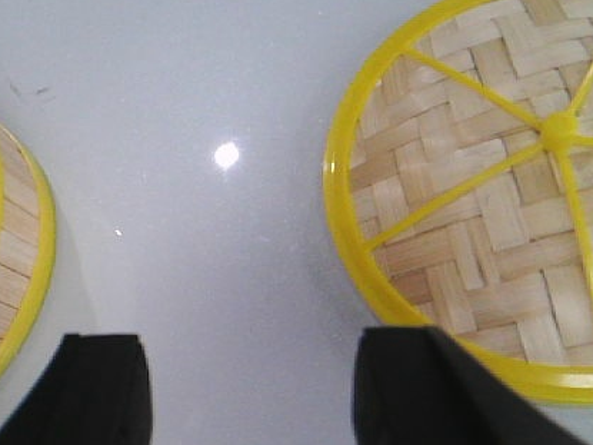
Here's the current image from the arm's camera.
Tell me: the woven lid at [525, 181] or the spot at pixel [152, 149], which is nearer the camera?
The woven lid at [525, 181] sits closer.
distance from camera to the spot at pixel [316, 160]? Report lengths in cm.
I'd say 40.1 cm.
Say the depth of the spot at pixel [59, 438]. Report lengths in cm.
8.1 cm.
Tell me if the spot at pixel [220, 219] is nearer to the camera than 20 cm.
no
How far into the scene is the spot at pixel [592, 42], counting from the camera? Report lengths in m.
Close to 0.358 m.
